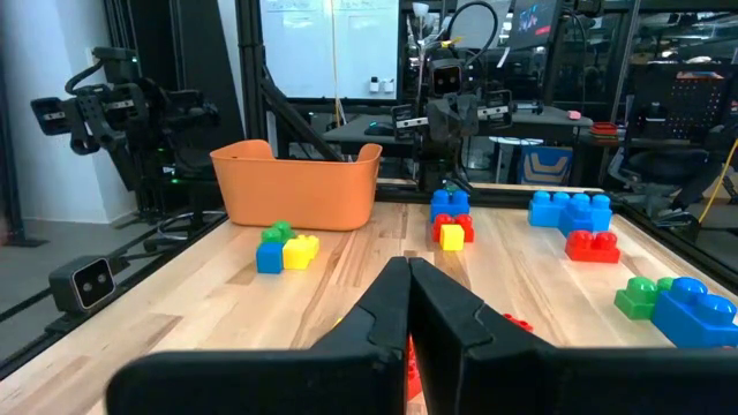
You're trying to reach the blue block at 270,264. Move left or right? Pretty sure it's left.
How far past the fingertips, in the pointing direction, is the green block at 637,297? Looks like 0.247 m.
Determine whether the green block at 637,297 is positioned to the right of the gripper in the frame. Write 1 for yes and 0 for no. 1
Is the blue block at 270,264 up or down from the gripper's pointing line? Go down.
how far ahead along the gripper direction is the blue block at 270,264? The blue block at 270,264: 0.328 m.
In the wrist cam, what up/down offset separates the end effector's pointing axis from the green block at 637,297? Should be 0.177 m down.
